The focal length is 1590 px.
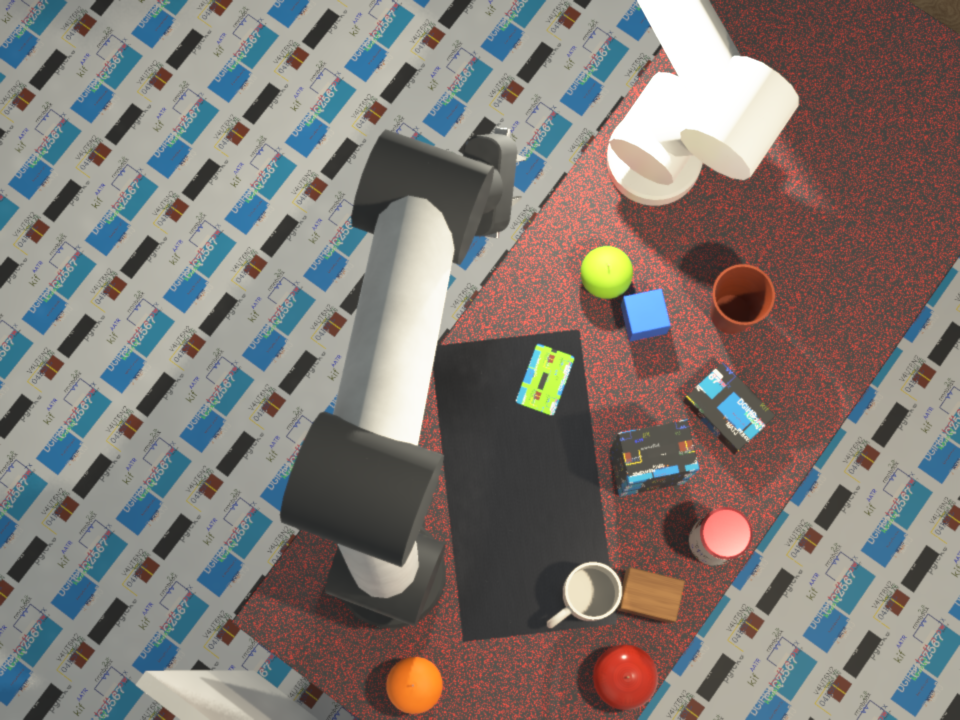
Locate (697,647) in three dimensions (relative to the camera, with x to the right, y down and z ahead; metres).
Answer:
(0.367, 0.485, 2.683)

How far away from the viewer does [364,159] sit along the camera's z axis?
2.85 metres

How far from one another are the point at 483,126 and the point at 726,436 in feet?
3.23

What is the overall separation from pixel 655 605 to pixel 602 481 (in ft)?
0.62

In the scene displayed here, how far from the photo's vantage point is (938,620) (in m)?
2.69

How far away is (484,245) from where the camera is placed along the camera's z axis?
9.256 ft

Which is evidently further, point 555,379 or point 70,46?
point 70,46

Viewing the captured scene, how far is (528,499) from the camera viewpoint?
2121mm

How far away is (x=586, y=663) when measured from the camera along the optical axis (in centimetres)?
207.9

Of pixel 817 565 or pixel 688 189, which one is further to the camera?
pixel 817 565

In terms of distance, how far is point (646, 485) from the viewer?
80.33 inches

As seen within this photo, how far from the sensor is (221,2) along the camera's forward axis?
291.4 cm

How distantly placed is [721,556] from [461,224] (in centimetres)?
62.1

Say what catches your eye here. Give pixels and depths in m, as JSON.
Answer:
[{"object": "mug", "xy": [589, 593], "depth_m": 2.092}, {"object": "block", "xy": [651, 595], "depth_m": 2.027}]

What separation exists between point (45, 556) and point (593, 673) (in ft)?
3.68

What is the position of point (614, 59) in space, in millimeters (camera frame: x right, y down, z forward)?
(244, -546, 2886)

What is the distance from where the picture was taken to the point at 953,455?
2742 millimetres

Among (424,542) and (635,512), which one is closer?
(424,542)
